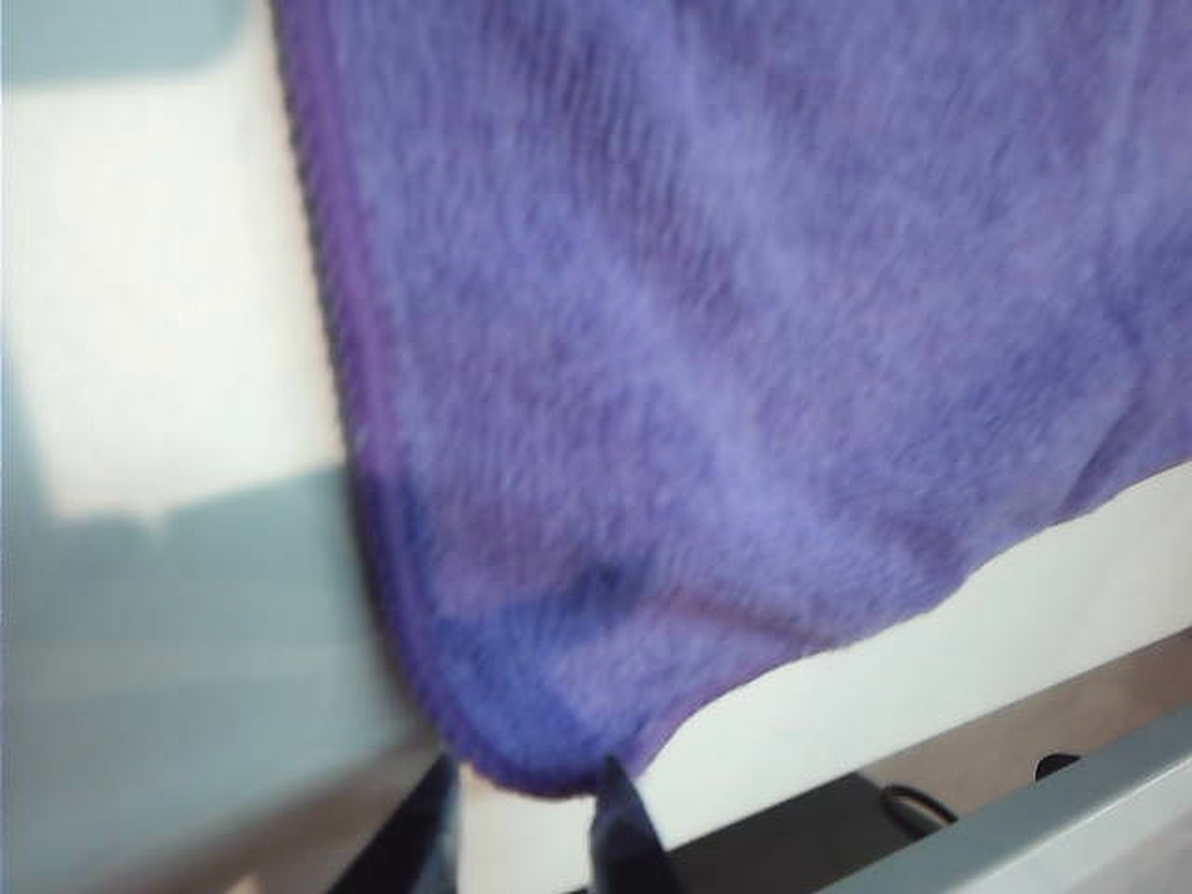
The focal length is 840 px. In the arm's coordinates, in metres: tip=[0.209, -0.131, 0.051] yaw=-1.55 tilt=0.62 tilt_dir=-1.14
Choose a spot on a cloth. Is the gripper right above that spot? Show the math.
Cloth: at (742, 315)
Going straight down, the gripper lands at: (449, 690)
Offset right in the picture ≈ 0.046 m
Offset up in the picture ≈ 0.049 m
Picture right, in the arm's axes = (cos(yaw), sin(yaw)) = (cos(-1.55), sin(-1.55)) = (0.021, -1.000)
Picture up, in the arm's axes = (-sin(yaw), cos(yaw)) = (1.000, 0.021)
Move = offset right * picture right + offset up * picture up = 0.046 * (0.021, -1.000) + 0.049 * (1.000, 0.021) = (0.050, -0.045) m
Target = tip + move = (0.209, -0.131) + (0.050, -0.045) = (0.259, -0.176) m
Length of the move = sqrt(0.050^2 + (-0.045)^2) = 0.067 m
Lined up (within 0.02 m)? 0.067 >= 0.02, so no
